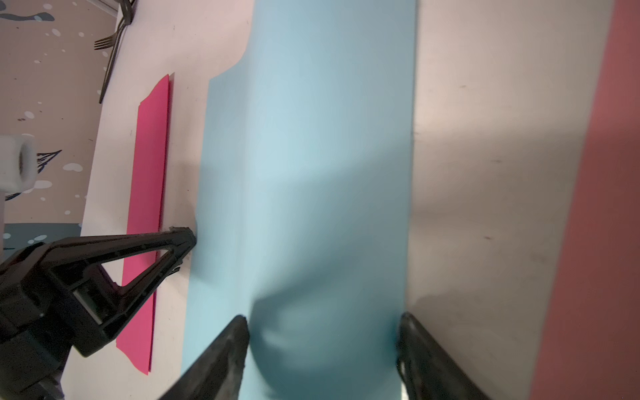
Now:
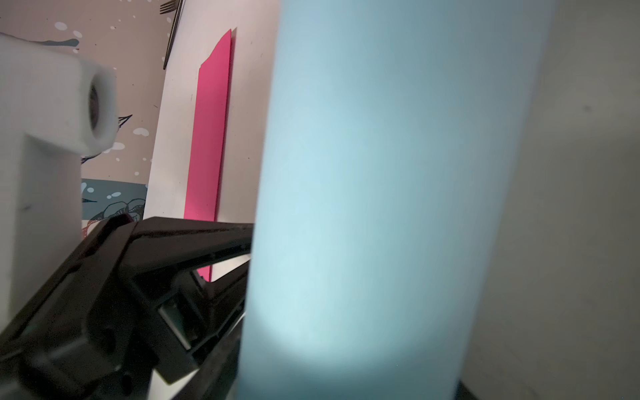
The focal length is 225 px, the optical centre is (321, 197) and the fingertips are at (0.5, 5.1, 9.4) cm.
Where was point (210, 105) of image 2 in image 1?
[149, 141]
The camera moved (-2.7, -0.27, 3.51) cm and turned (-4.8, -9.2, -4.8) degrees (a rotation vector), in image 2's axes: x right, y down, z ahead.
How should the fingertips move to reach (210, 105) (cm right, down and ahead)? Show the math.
Same point in image 1: (149, 141)
Lens distortion: small, but non-square pixels can throw off triangulation
Depth ≈ 26.5 cm
Right of the camera ≈ -13.1 cm
Down from the camera ≈ -10.2 cm
Offset = (right, down, depth) − fingertips = (-13.1, -10.2, 26.5) − (0.5, 5.1, 9.4) = (-13.6, -15.3, 17.1) cm
Would the fingertips close on that exact spot? no
